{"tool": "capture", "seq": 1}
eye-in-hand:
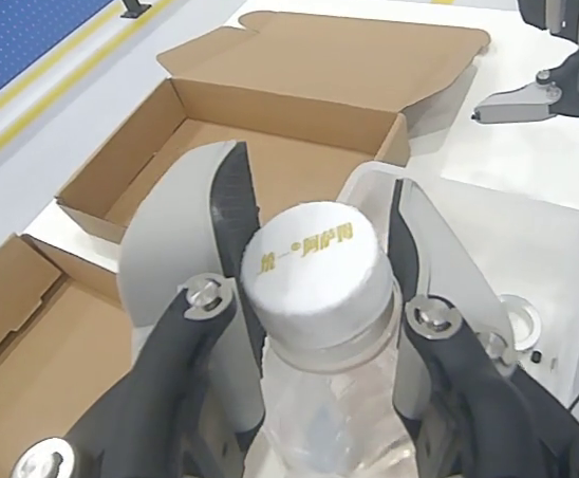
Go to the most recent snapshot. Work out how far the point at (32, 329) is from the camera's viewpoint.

~534 mm

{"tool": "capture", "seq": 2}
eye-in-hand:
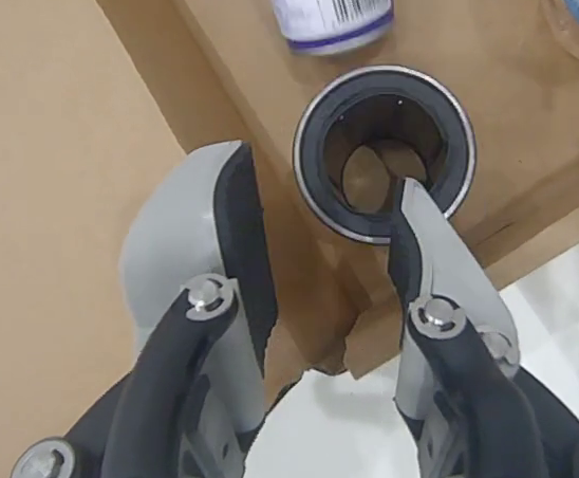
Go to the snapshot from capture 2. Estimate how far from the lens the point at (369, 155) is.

~195 mm

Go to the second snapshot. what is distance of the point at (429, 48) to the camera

~203 mm

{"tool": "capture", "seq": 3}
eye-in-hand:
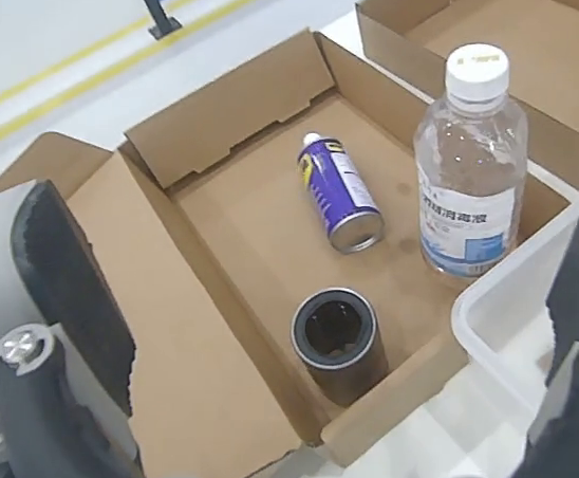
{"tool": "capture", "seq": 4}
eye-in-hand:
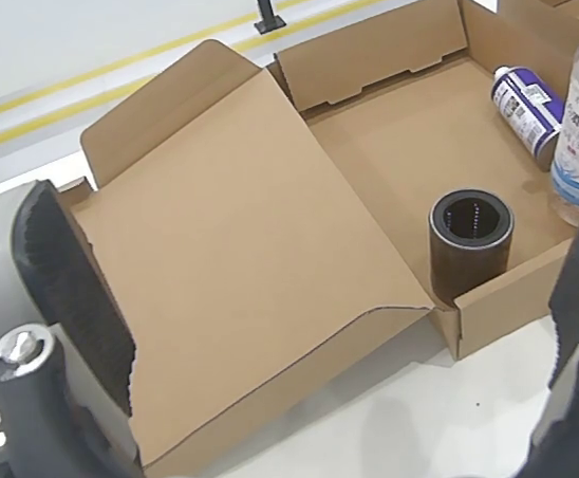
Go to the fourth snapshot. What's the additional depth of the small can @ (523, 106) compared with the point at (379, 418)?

~83 mm

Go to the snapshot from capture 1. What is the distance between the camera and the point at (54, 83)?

~2474 mm

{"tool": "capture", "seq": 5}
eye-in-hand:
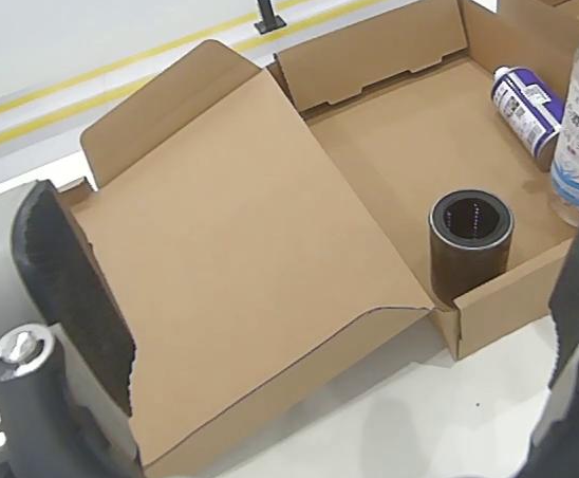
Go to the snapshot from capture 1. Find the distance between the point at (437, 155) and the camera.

~547 mm

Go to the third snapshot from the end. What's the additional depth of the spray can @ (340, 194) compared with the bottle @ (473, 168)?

~116 mm

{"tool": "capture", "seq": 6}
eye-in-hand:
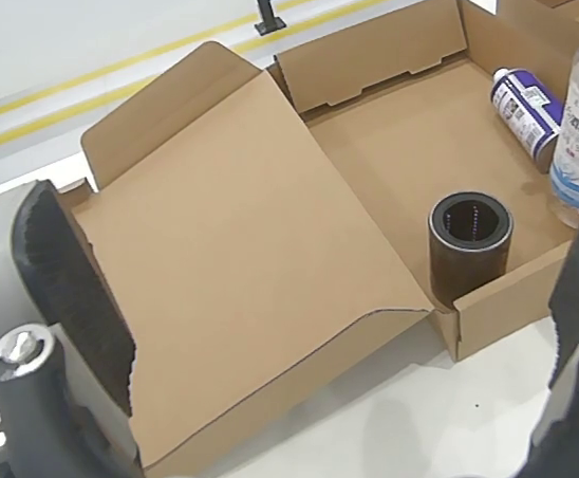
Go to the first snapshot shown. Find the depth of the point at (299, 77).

~595 mm

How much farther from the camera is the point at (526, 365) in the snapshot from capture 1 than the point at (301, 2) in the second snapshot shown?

231 mm

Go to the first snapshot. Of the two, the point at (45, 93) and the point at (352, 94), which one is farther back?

The point at (45, 93)

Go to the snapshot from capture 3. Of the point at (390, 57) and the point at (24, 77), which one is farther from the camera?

The point at (24, 77)

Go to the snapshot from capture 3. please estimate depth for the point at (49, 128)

~2077 mm

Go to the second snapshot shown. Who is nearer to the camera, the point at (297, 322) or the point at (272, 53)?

The point at (297, 322)

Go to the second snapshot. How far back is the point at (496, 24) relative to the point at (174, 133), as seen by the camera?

~41 mm

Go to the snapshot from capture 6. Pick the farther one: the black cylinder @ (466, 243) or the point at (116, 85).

The point at (116, 85)

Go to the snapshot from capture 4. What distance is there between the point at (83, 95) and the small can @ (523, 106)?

~2314 mm

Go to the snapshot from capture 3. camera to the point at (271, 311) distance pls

~397 mm

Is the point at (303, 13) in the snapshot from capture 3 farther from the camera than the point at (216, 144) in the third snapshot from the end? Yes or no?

Yes

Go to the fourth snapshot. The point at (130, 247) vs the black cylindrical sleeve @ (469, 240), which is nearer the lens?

The black cylindrical sleeve @ (469, 240)

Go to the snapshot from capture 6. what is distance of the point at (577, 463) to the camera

~70 mm

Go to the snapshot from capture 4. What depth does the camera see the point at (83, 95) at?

~2334 mm

